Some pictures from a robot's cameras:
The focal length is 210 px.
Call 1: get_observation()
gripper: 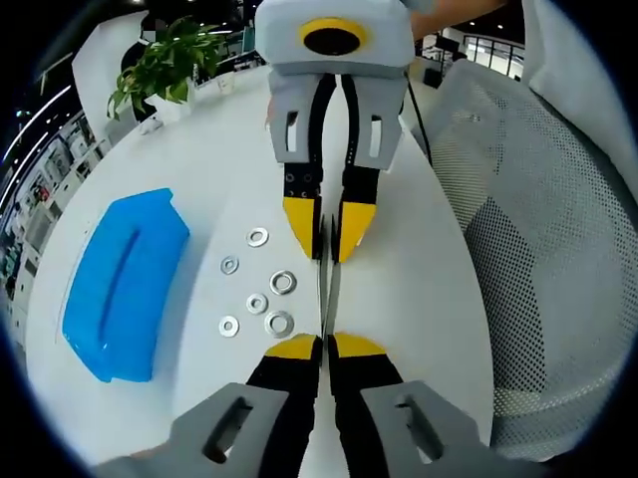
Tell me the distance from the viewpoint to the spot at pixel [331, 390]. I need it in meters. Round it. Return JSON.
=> {"value_m": 0.09}
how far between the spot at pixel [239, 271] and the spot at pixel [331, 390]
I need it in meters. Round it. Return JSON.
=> {"value_m": 0.11}
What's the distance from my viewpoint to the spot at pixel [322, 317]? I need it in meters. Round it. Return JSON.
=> {"value_m": 0.13}
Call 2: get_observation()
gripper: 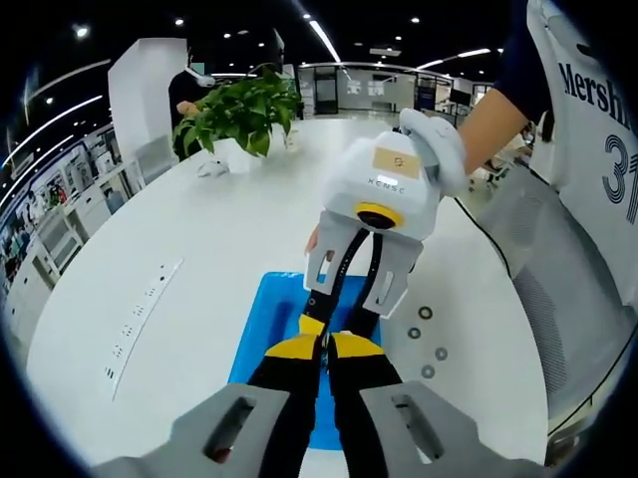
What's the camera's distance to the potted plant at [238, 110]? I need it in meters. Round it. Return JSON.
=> {"value_m": 0.44}
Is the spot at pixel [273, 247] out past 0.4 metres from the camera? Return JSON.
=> {"value": false}
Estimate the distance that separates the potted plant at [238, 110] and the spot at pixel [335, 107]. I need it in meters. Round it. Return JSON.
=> {"value_m": 6.50}
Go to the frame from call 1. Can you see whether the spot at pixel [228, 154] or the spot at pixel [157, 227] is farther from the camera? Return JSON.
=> {"value": "spot at pixel [228, 154]"}
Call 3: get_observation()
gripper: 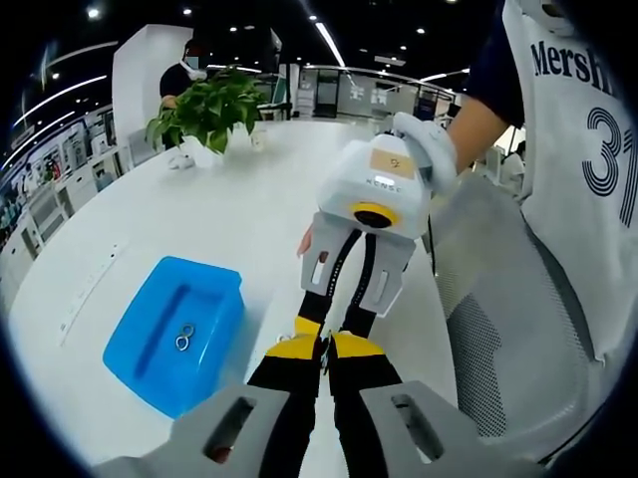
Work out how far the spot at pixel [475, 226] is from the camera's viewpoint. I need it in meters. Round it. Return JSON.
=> {"value_m": 0.29}
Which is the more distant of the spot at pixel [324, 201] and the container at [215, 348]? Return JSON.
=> {"value": "container at [215, 348]"}
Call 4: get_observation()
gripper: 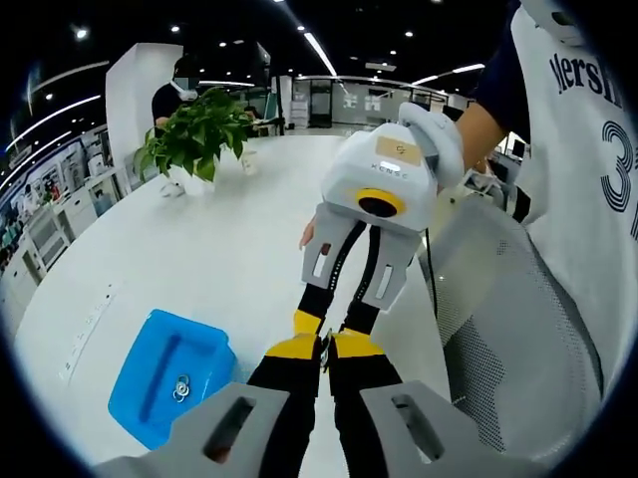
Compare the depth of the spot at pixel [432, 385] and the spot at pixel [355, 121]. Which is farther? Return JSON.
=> {"value": "spot at pixel [355, 121]"}
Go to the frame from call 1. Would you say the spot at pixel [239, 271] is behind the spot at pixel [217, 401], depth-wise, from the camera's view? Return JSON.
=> {"value": true}
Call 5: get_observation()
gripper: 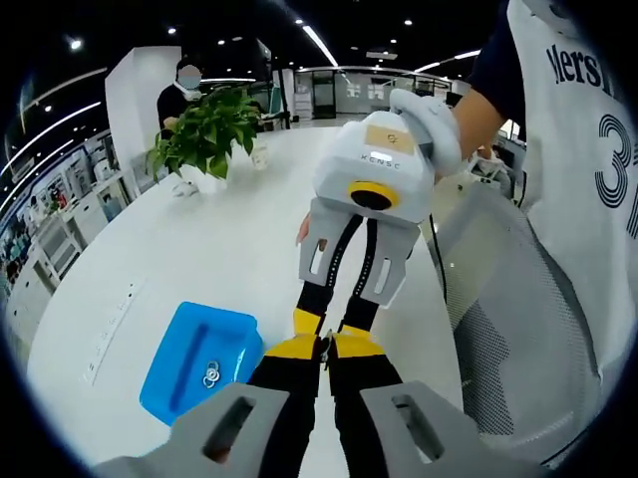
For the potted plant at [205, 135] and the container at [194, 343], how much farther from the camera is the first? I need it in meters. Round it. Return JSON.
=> {"value_m": 0.21}
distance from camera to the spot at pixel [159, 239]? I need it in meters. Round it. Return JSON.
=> {"value_m": 0.45}
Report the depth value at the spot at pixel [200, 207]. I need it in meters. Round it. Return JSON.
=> {"value_m": 0.57}
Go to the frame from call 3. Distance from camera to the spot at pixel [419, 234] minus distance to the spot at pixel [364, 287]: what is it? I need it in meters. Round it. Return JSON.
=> {"value_m": -0.03}
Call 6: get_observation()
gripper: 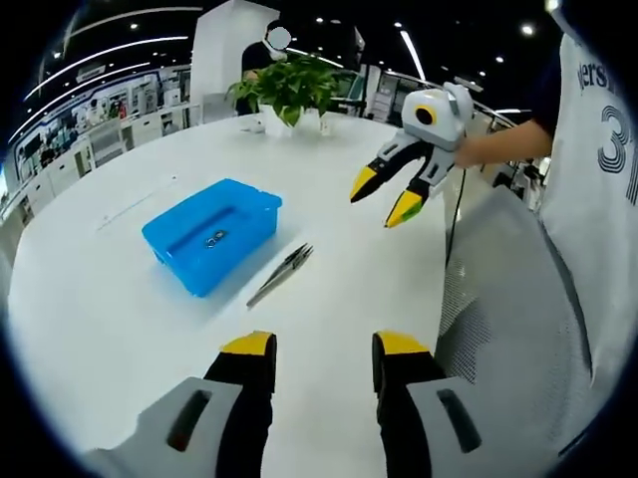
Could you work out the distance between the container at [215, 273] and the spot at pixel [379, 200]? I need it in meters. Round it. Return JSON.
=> {"value_m": 0.36}
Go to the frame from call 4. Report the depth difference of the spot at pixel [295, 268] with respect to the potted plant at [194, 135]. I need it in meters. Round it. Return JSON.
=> {"value_m": -0.07}
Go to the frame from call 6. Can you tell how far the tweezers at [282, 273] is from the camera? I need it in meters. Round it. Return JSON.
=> {"value_m": 0.25}
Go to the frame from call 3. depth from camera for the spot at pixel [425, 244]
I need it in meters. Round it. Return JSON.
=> {"value_m": 0.37}
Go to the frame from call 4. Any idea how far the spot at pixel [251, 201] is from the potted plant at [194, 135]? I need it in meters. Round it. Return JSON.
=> {"value_m": 0.25}
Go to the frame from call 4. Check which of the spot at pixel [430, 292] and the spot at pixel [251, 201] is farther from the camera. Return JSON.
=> {"value": "spot at pixel [251, 201]"}
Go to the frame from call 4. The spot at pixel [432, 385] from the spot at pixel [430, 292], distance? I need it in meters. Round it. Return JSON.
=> {"value_m": 0.16}
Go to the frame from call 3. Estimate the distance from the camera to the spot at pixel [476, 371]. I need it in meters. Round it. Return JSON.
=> {"value_m": 0.18}
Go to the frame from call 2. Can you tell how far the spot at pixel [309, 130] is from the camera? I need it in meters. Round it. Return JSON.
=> {"value_m": 1.16}
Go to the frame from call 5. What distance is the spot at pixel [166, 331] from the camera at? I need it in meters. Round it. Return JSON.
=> {"value_m": 0.20}
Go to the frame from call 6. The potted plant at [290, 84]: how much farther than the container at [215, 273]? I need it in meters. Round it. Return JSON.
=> {"value_m": 0.31}
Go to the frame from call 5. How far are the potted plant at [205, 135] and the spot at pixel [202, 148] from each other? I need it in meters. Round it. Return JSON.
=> {"value_m": 0.05}
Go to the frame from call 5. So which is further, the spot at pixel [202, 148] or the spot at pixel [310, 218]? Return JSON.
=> {"value": "spot at pixel [202, 148]"}
